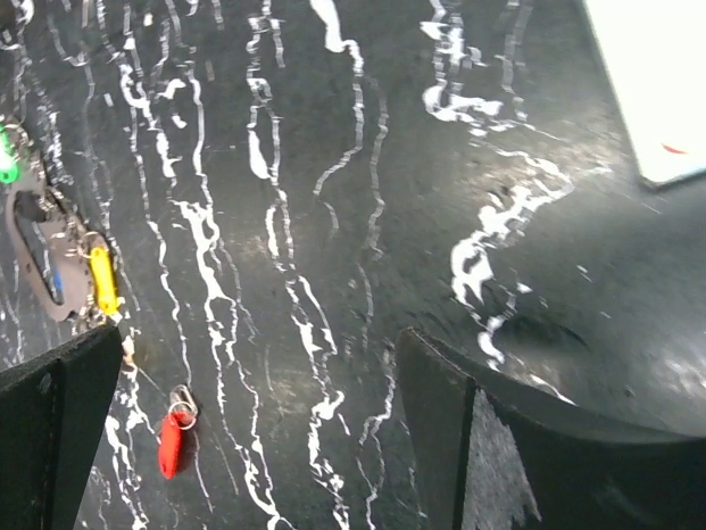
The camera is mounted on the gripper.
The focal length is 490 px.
How far forward along the tool axis does the green-tagged key sit relative to the gripper's fingertips in inches?
Answer: 9.6
Left or right of the claw is the green-tagged key?
Answer: left
side-to-side offset of the red tag from fingertips
Use inches.
Answer: left: 2.6
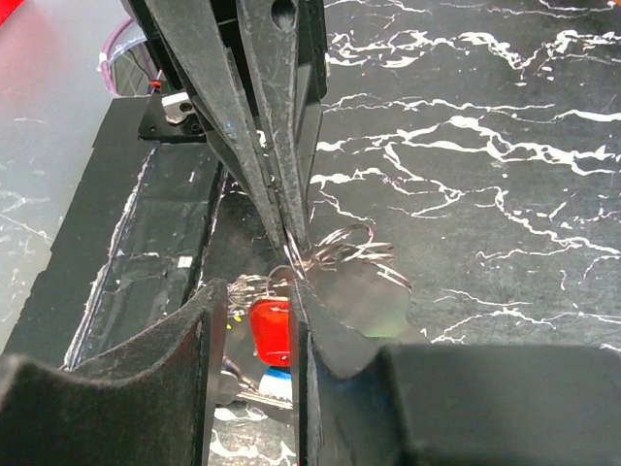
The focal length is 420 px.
side-to-side offset of the red key tag from fingertips
Use inches.
Answer: right: 0.3
